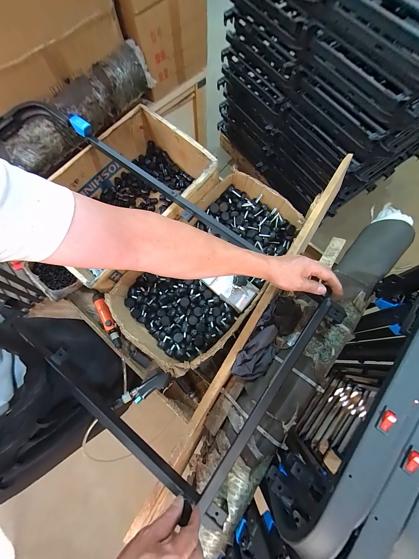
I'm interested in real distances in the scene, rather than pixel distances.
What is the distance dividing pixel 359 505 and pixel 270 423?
195 mm

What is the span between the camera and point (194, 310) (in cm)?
60.2

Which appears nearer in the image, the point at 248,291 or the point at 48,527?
the point at 248,291

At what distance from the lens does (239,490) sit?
380 millimetres

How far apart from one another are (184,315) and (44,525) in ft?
5.12

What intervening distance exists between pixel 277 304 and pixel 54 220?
46.7 cm

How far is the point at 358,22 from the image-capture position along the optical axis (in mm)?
728

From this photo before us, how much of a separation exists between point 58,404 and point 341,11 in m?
1.40

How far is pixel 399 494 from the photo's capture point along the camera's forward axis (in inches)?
9.05

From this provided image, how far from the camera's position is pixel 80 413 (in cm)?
48.3

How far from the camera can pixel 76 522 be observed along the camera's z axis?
1.05 metres

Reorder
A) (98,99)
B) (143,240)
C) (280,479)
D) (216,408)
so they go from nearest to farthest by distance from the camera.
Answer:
1. (143,240)
2. (280,479)
3. (216,408)
4. (98,99)

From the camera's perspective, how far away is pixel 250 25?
0.97 meters

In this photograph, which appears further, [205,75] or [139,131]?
[205,75]

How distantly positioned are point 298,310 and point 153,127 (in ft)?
2.46

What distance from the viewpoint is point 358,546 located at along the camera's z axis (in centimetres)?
22.1

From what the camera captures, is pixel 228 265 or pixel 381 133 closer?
pixel 228 265

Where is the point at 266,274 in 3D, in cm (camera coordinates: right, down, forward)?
(11.3, -1.1, 38.9)

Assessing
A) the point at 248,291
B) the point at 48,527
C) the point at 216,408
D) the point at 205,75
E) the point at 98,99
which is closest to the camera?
the point at 216,408

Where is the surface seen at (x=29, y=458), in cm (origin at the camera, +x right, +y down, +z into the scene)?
(-34.6, 34.4, 37.5)

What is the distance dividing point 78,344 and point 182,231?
47.7 cm

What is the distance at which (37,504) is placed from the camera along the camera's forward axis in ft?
3.58

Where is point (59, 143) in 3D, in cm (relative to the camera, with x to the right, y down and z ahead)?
(-49.9, -45.3, 64.9)
